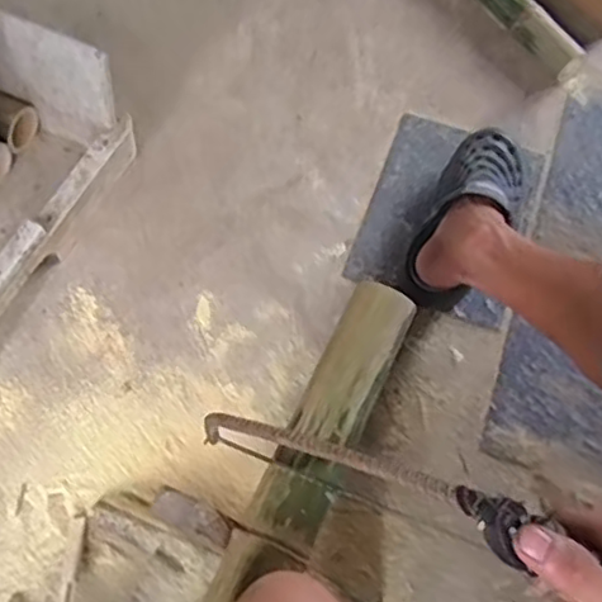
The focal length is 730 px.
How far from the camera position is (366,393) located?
2.044ft

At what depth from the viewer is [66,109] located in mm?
926

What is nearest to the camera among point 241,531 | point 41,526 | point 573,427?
point 241,531

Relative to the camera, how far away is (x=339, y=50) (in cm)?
113.0

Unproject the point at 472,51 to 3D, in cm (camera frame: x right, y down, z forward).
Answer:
(27.1, -39.7, 114.6)

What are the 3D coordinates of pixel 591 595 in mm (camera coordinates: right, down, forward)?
(140, 141, 371)

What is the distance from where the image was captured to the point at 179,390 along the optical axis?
2.832 feet

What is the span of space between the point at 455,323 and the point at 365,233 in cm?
16.8

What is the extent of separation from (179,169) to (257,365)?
0.312m

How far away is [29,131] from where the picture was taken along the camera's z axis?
3.184ft

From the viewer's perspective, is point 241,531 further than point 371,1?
No

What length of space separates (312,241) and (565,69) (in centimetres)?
49.8

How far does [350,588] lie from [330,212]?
468 millimetres

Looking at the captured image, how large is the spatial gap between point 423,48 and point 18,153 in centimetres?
63.3

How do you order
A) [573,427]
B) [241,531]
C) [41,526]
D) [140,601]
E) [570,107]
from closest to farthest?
[241,531]
[140,601]
[41,526]
[573,427]
[570,107]

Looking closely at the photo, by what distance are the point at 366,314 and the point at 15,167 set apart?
58.4 centimetres

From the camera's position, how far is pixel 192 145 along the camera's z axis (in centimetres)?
103.4

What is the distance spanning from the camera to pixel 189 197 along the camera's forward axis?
0.991m

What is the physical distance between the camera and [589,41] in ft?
3.918

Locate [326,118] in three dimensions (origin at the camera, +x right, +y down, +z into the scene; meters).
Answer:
(0.038, -0.274, 1.079)

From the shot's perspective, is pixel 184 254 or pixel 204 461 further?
pixel 184 254

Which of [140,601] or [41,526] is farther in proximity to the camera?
[41,526]

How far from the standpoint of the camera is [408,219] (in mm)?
990
